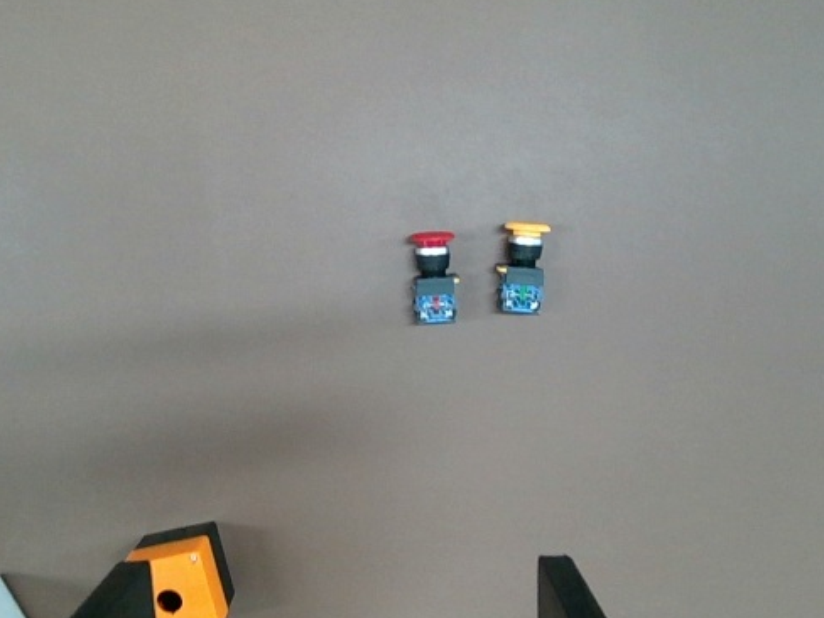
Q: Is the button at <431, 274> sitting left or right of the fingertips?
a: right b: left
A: a: right
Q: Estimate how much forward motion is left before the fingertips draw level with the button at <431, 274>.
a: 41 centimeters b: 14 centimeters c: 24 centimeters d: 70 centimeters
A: a: 41 centimeters
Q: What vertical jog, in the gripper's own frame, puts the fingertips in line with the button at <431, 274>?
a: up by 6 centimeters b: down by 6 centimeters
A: a: up by 6 centimeters
